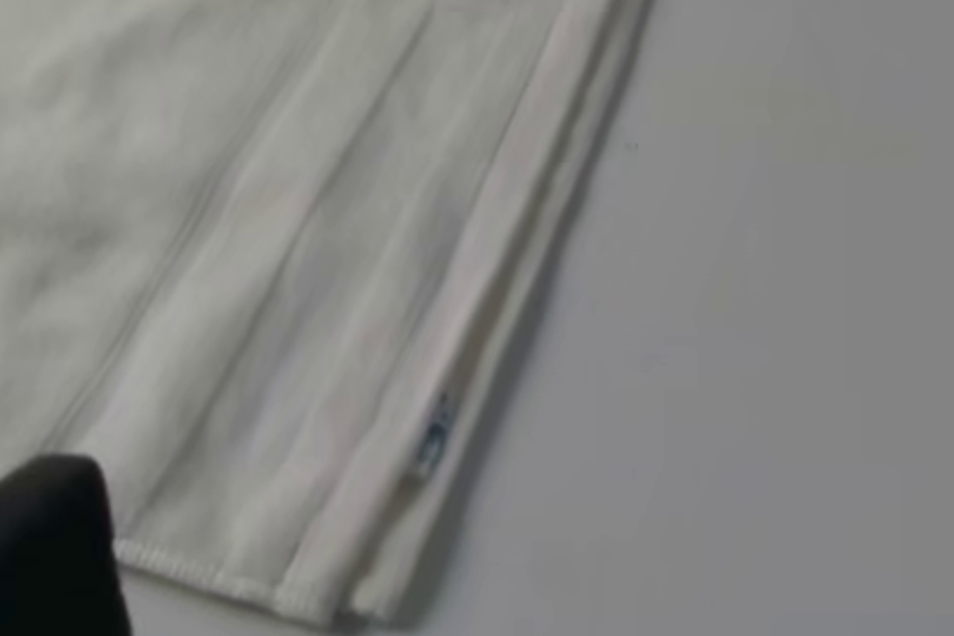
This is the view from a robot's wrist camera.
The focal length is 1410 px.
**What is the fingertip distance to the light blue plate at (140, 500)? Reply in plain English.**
No light blue plate in view, so I can't say.

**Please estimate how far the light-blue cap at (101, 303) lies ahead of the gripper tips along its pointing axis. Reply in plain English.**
This image doesn't seem to have a light-blue cap in it.

